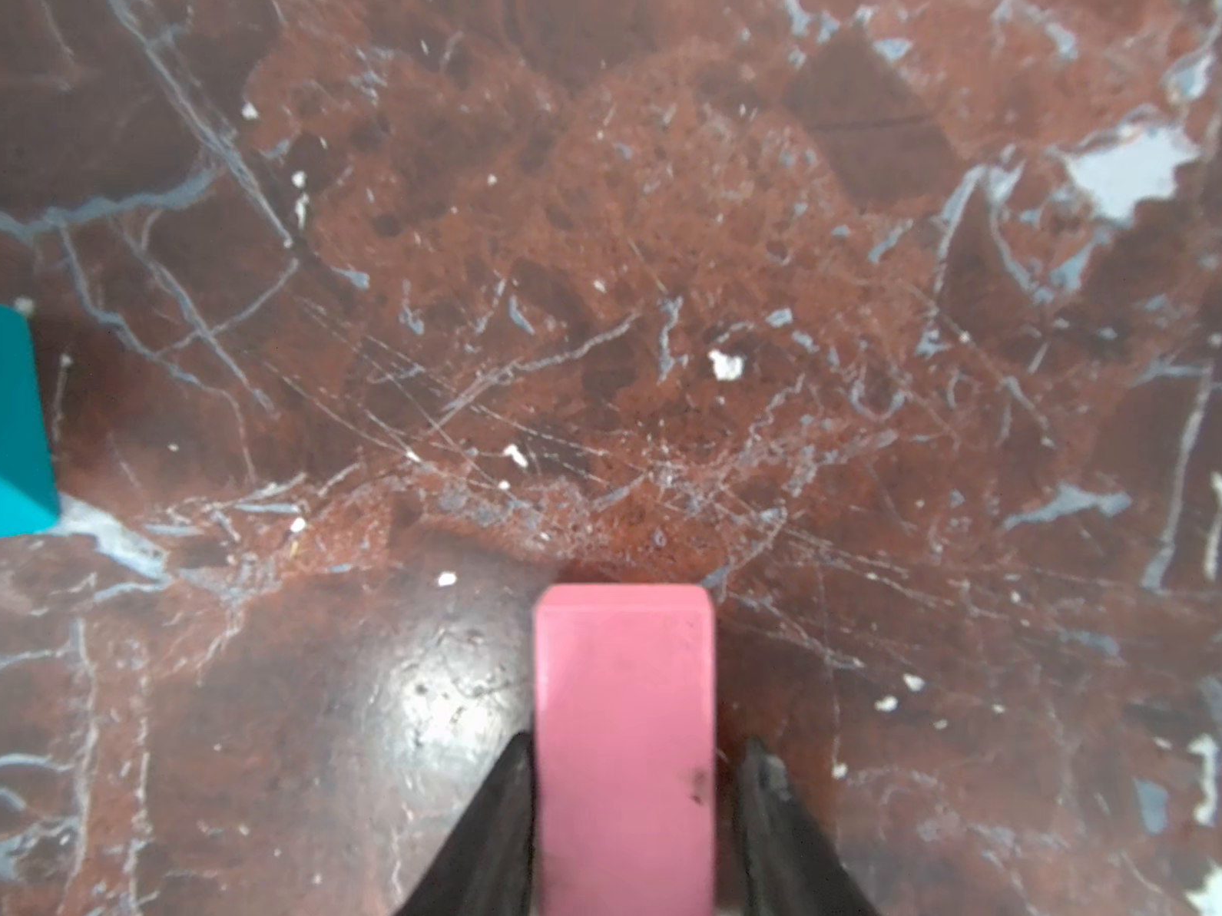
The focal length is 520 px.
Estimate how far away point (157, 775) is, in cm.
10.3
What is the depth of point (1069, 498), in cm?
9.4
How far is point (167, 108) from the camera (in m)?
0.101
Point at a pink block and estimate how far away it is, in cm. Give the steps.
Pixel: (624, 641)
Edges: (537, 751), (713, 751)
Size in the image = 713 - 537 = 176 px
Physical size ≈ 2.8 cm
Distance = focal length * physical size / size in the image = 520 * 2.8 / 176 = 8.3 cm
